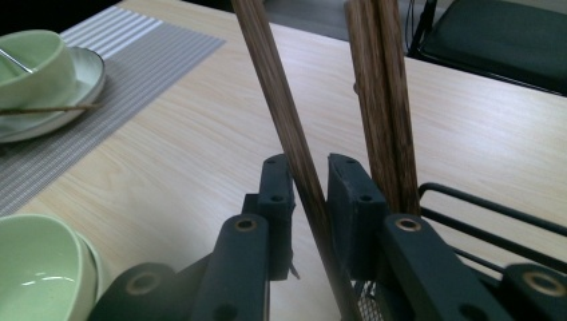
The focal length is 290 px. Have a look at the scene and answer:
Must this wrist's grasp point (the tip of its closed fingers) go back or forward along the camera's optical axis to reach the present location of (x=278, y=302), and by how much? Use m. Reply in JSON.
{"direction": "forward", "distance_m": 0.115}

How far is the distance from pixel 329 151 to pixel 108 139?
26.4cm

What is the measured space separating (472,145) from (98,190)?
1.311ft

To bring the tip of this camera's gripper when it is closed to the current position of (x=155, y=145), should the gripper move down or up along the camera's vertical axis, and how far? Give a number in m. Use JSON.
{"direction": "up", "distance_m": 0.024}

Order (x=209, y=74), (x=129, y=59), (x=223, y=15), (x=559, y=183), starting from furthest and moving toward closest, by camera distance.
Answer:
(x=223, y=15) > (x=129, y=59) > (x=209, y=74) > (x=559, y=183)

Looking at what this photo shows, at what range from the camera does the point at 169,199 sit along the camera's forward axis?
292mm

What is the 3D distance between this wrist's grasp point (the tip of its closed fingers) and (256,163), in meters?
0.203

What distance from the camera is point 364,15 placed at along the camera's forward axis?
111mm

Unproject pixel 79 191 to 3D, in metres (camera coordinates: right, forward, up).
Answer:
(-0.215, 0.306, -0.034)

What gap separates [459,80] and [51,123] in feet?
1.640

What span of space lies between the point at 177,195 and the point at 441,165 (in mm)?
270

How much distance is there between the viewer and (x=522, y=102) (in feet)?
1.109

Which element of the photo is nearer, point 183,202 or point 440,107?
point 183,202

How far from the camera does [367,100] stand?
4.57 inches

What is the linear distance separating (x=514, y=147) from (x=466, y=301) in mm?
330

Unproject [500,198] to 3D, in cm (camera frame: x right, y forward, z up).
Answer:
(20.2, 26.7, -3.6)

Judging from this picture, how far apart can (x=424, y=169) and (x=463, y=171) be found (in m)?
0.037

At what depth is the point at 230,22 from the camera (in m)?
0.505

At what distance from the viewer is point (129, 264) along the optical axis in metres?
0.254

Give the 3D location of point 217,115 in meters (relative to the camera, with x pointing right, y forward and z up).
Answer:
(-0.082, 0.363, 0.055)

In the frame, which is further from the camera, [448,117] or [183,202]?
[448,117]

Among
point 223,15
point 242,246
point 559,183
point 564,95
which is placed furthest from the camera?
point 564,95

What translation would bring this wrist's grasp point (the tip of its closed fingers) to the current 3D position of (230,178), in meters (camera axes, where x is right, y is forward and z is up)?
(-0.063, 0.190, -0.013)

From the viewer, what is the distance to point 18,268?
21.5cm

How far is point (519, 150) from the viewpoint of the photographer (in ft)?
0.977

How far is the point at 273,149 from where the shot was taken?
1.060 feet

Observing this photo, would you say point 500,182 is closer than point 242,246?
No
